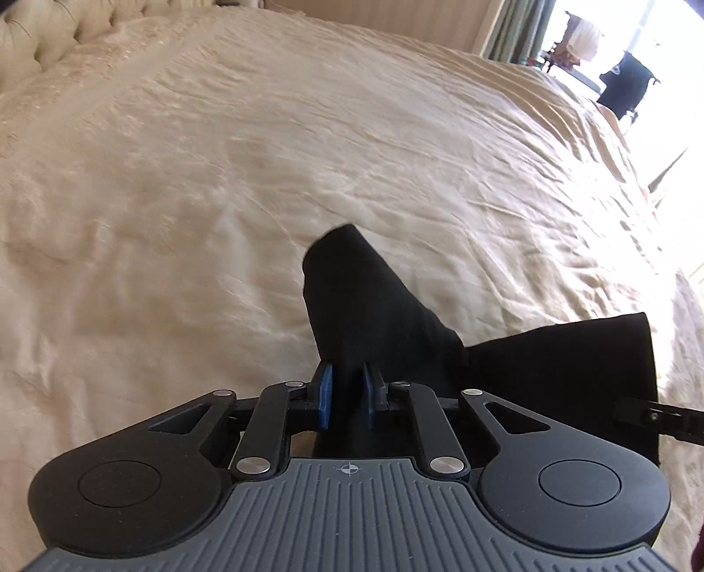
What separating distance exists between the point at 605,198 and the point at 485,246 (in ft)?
1.94

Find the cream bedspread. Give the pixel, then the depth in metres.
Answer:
(198,176), 0.358 metres

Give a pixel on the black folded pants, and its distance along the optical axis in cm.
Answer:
(374, 304), 15.7 cm

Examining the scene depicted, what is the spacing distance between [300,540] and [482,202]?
48.1 centimetres

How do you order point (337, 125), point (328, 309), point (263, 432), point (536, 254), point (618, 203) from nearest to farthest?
point (263, 432), point (328, 309), point (536, 254), point (337, 125), point (618, 203)

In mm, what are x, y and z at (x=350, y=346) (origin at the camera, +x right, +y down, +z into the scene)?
(2, 25, 147)

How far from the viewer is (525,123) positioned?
0.74 metres

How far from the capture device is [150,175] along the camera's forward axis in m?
0.34

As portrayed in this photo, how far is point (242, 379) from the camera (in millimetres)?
245

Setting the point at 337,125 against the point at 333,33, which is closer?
the point at 337,125

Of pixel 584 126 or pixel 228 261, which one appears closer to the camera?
pixel 228 261

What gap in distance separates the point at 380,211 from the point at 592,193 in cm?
63.2

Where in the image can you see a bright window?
(616, 44)

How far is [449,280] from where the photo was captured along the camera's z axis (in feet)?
1.12

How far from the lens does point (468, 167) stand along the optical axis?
0.49 m

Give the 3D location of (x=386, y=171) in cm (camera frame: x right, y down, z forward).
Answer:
(5.6, -16.8, 43.3)

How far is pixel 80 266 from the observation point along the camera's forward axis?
0.26 meters

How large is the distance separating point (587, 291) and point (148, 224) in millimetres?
602

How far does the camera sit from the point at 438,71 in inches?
33.13

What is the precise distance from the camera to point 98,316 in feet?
0.80
